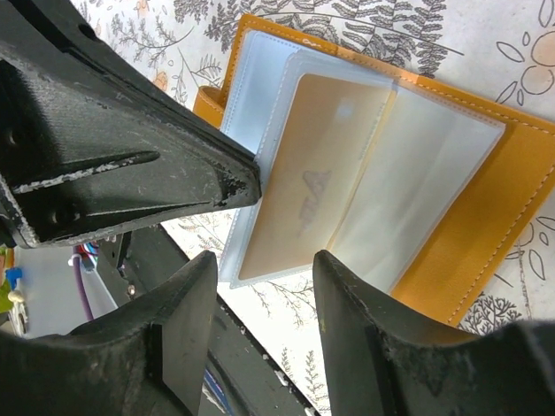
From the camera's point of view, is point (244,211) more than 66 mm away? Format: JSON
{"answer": true}
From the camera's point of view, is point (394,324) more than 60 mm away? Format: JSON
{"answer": true}
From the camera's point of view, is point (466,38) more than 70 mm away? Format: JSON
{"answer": true}
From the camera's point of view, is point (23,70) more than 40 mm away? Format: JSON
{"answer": true}
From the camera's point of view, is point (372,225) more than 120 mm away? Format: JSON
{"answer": true}
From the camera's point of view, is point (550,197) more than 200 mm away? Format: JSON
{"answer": false}
